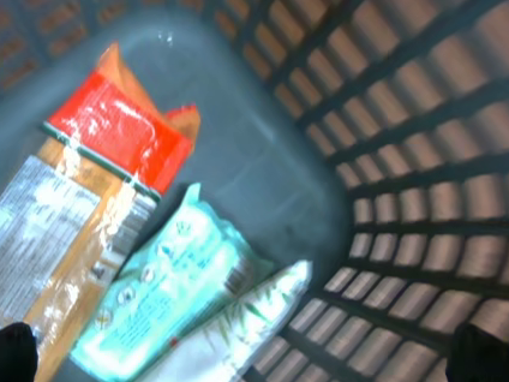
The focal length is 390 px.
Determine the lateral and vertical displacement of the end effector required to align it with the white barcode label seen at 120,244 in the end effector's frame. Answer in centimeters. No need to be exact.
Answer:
7cm left, 5cm down
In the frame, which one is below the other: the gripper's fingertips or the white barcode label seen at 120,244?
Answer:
the gripper's fingertips
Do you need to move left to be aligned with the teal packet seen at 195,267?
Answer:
yep
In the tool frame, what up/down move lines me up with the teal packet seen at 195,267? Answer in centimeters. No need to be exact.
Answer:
7cm down
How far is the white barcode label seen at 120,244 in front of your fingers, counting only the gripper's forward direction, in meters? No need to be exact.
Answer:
roughly 0.13m
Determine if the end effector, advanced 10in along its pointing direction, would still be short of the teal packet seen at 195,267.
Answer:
nope
